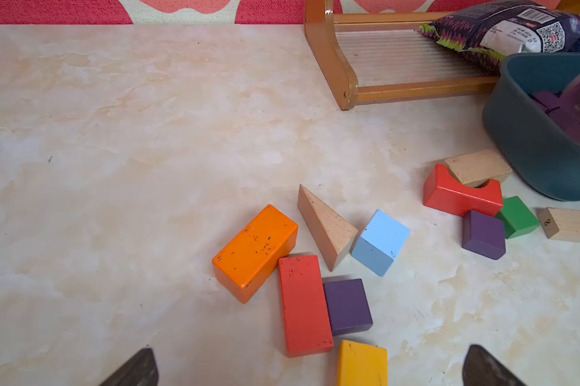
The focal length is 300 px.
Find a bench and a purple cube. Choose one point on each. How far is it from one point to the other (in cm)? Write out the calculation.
Bench: at (66, 159), depth ≈ 27.4 cm
Purple cube: at (347, 306), depth ≈ 20.6 cm
Offset in the image plane ≈ 26.4 cm
Depth offset = 27.4 - 20.6 = 6.8 cm
Total distance = √(offset in the image plane² + depth offset²) = √(26.4² + 6.8²) = 27.3 cm
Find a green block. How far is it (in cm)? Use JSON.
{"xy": [516, 217], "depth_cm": 26.4}
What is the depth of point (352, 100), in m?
0.337
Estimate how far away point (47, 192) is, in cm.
25.2
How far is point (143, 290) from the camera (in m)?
0.213
